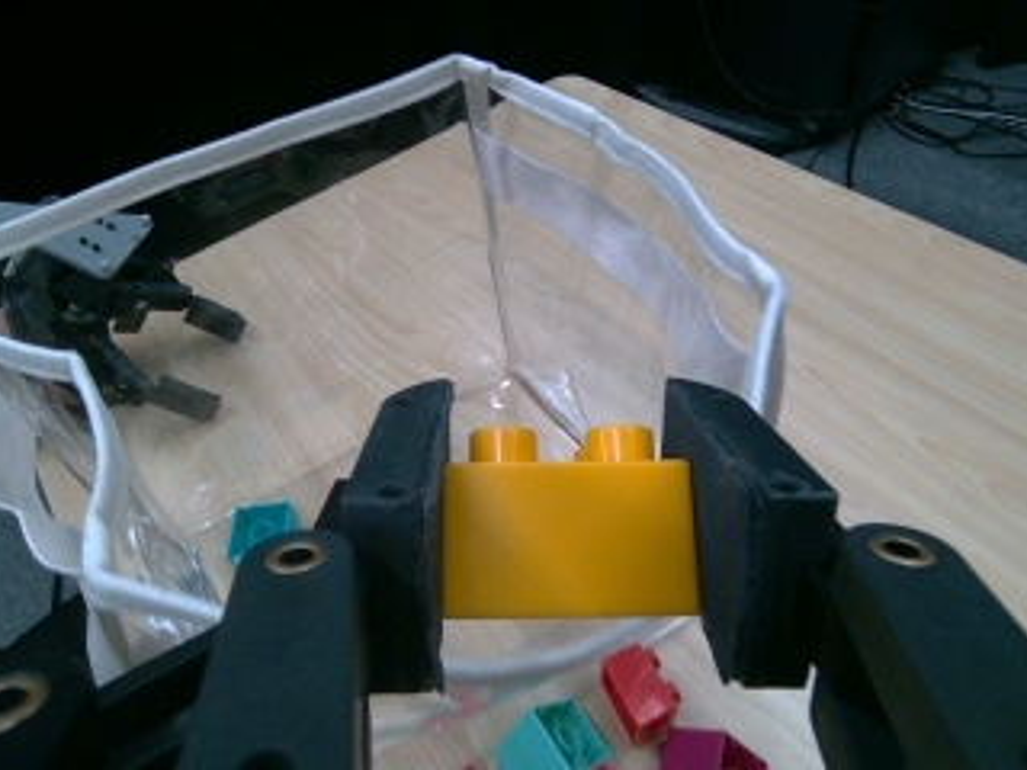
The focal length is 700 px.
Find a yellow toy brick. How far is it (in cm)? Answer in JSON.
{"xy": [566, 534], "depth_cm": 9.0}
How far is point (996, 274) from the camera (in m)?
0.47
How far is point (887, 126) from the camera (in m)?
1.75
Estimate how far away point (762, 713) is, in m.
0.31
